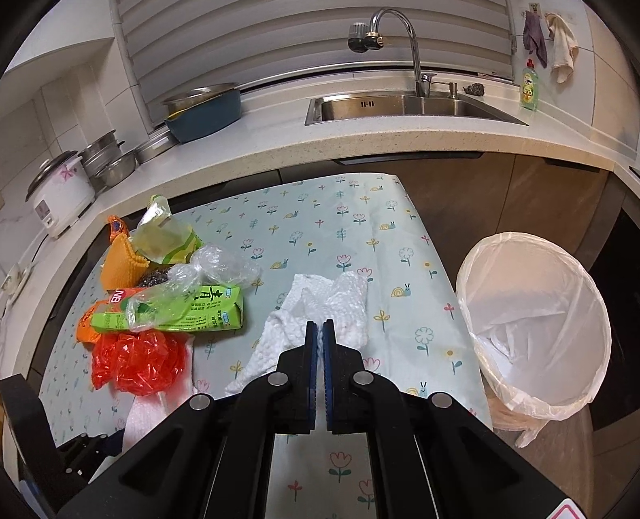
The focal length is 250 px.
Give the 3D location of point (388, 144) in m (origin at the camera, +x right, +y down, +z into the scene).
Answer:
(0.117, -0.199, 0.389)

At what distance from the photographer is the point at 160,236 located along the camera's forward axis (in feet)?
0.82

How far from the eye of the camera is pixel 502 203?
1.558ft

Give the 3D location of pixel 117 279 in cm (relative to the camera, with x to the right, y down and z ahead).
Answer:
(-25.4, 2.3, 23.9)

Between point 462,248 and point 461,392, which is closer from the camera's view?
point 461,392

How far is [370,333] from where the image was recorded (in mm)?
203

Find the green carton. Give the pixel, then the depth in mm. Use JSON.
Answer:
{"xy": [177, 315], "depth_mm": 195}

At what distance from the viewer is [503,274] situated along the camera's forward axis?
1.006 feet

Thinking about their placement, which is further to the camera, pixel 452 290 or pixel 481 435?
pixel 452 290

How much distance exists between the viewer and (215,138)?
59.3 cm

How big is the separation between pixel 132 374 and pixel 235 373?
0.312 feet

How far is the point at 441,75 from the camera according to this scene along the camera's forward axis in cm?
68.0

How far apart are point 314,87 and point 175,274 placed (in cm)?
85.4

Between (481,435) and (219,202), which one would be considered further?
(219,202)

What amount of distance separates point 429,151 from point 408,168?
0.05m

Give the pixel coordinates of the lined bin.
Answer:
(534, 319)

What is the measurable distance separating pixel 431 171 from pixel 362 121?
0.17m

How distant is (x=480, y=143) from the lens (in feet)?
1.20

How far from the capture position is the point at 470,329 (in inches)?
7.68
